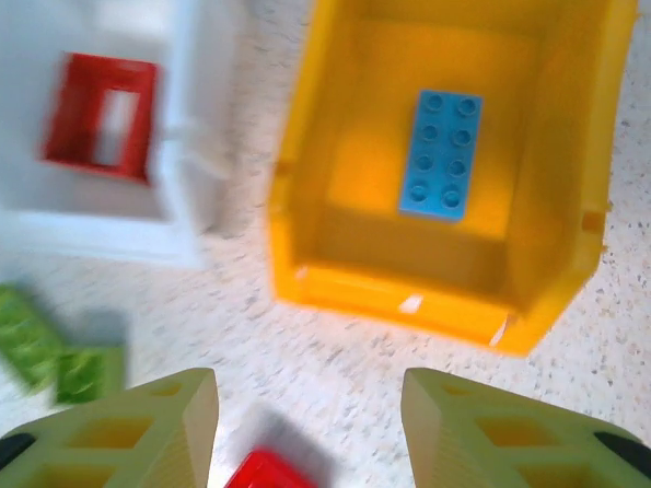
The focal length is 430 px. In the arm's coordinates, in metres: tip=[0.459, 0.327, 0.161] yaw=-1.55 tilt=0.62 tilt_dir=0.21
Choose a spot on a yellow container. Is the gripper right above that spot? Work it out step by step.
Yellow container: pixel (388, 291)
Where the gripper would land: (344, 332)
Offset right in the picture ≈ 0.022 m
Offset up in the picture ≈ 0.022 m
Picture right, in the arm's axes = (cos(yaw), sin(yaw)) = (cos(-1.55), sin(-1.55)) = (0.021, -1.000)
Picture up, in the arm's axes = (-sin(yaw), cos(yaw)) = (1.000, 0.021)
Move = offset right × picture right + offset up × picture up = 0.022 × (0.021, -1.000) + 0.022 × (1.000, 0.021) = (0.022, -0.022) m
Goal = tip + move = (0.459, 0.327) + (0.022, -0.022) = (0.481, 0.305) m
Distance to move = √(0.022² + (-0.022)²) = 0.031 m
Lined up (within 0.02 m)? 0.031 ≥ 0.02, so no
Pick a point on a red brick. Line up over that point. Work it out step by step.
Red brick: pixel (268, 471)
Where the gripper would land: (344, 332)
Offset right in the picture ≈ -0.038 m
Offset up in the picture ≈ -0.065 m
Picture right, in the arm's axes = (cos(yaw), sin(yaw)) = (cos(-1.55), sin(-1.55)) = (0.021, -1.000)
Picture up, in the arm's axes = (-sin(yaw), cos(yaw)) = (1.000, 0.021)
Move = offset right × picture right + offset up × picture up = -0.038 × (0.021, -1.000) + (-0.065) × (1.000, 0.021) = (-0.066, 0.037) m
Goal = tip + move = (0.459, 0.327) + (-0.066, 0.037) = (0.393, 0.364) m
Distance to move = √((-0.066)² + 0.037²) = 0.076 m
Already lined up (within 0.02 m)? 0.076 ≥ 0.02, so no
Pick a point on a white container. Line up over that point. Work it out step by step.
White container: pixel (83, 230)
Where the gripper would land: (344, 332)
Offset right in the picture ≈ -0.129 m
Offset up in the picture ≈ 0.055 m
Picture right, in the arm's axes = (cos(yaw), sin(yaw)) = (cos(-1.55), sin(-1.55)) = (0.021, -1.000)
Picture up, in the arm's axes = (-sin(yaw), cos(yaw)) = (1.000, 0.021)
Move = offset right × picture right + offset up × picture up = -0.129 × (0.021, -1.000) + 0.055 × (1.000, 0.021) = (0.052, 0.130) m
Goal = tip + move = (0.459, 0.327) + (0.052, 0.130) = (0.511, 0.457) m
Distance to move = √(0.052² + 0.130²) = 0.140 m
Already lined up (within 0.02 m)? 0.140 ≥ 0.02, so no
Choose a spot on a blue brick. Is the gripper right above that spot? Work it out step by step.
Blue brick: pixel (440, 154)
Where the gripper would land: (344, 332)
Offset right in the picture ≈ 0.052 m
Offset up in the picture ≈ 0.089 m
Picture right, in the arm's axes = (cos(yaw), sin(yaw)) = (cos(-1.55), sin(-1.55)) = (0.021, -1.000)
Picture up, in the arm's axes = (-sin(yaw), cos(yaw)) = (1.000, 0.021)
Move = offset right × picture right + offset up × picture up = 0.052 × (0.021, -1.000) + 0.089 × (1.000, 0.021) = (0.090, -0.050) m
Goal = tip + move = (0.459, 0.327) + (0.090, -0.050) = (0.549, 0.277) m
Distance to move = √(0.090² + (-0.050)²) = 0.103 m
Lined up (within 0.02 m)? 0.103 ≥ 0.02, so no
